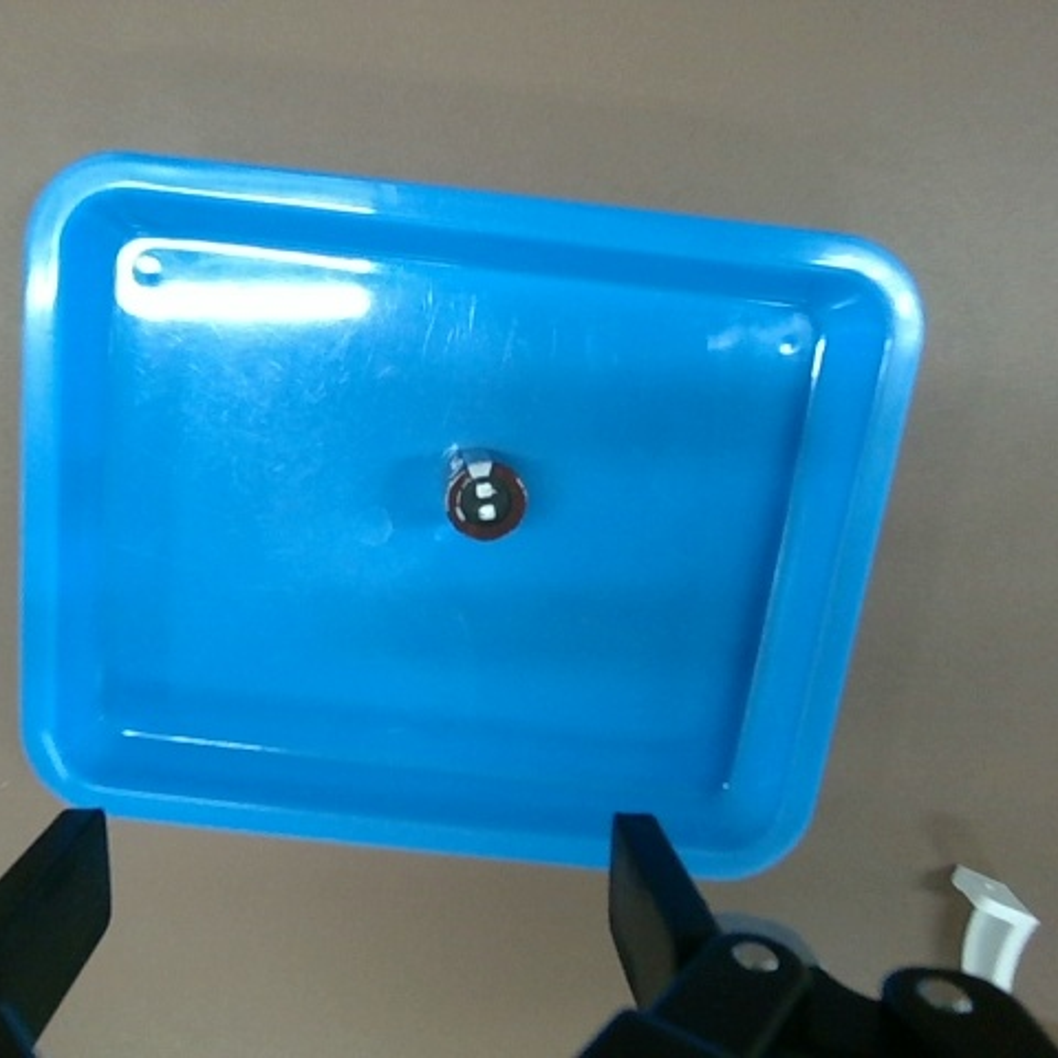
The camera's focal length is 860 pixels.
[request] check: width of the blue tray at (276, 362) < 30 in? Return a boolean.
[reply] true
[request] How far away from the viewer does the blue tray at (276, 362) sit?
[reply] approximately 0.35 m
